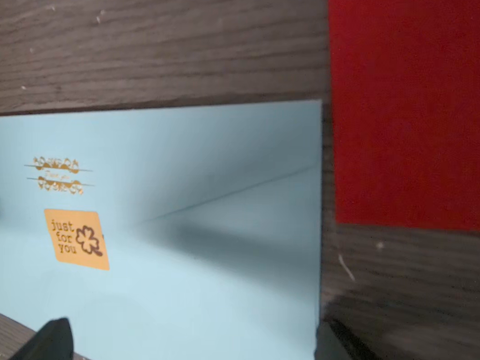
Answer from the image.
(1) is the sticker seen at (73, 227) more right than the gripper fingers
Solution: no
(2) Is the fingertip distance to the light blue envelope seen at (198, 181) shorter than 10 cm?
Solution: yes
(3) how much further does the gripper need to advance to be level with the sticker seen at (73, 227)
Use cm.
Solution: 5 cm
